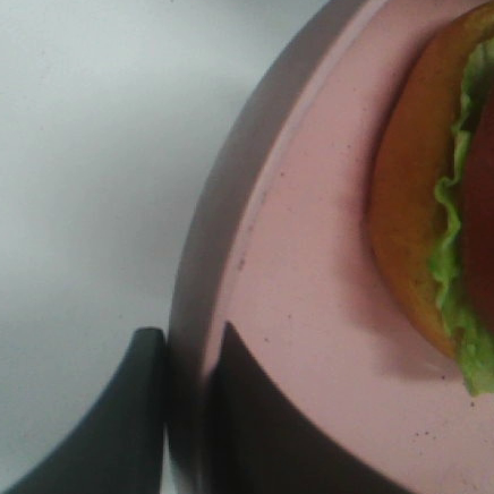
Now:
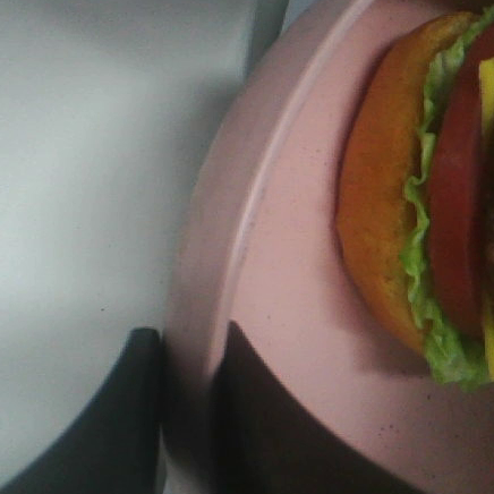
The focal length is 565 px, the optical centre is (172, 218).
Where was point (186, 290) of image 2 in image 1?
moved
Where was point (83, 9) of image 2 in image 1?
out of view
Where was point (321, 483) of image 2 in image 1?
on the gripper
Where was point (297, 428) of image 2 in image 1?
on the gripper
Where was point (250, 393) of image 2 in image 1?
on the gripper
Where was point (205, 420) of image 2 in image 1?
on the gripper
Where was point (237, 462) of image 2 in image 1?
on the gripper
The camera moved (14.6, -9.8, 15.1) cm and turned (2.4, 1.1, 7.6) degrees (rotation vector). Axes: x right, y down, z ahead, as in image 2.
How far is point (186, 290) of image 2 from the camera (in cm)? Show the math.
In image 1: it moved, so can't triangulate
Depth by eye ≈ 10.0 cm
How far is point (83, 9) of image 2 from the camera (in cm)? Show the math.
In image 1: out of view, so can't triangulate
Depth by eye ≈ 18.7 cm
